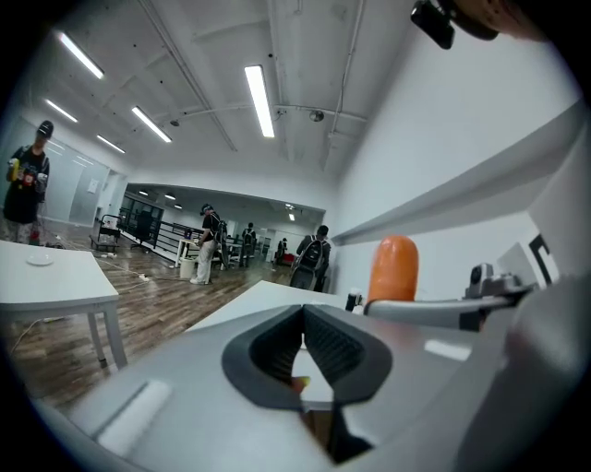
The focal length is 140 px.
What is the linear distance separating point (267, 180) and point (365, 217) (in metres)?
2.447

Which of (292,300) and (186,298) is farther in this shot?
(186,298)

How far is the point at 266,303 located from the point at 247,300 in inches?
4.17

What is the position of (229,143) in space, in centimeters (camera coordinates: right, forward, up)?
(-161.2, 275.0, 218.1)

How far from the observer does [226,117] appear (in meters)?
2.051

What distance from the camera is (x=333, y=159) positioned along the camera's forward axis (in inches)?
103.85

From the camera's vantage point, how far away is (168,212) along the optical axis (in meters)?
4.272

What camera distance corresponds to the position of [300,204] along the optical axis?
9.764 feet

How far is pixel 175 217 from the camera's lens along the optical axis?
14.102 feet

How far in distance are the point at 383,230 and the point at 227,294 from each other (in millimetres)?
2488

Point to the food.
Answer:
(393, 269)

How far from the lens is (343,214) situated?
216.7cm

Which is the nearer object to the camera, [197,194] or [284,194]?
[284,194]

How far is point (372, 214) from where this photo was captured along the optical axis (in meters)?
1.202

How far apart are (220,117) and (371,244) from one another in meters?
3.419

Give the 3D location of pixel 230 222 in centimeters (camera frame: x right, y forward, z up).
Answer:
(-244.9, 477.0, 46.4)

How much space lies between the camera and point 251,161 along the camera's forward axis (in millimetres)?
3107

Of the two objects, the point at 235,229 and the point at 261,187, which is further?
the point at 235,229
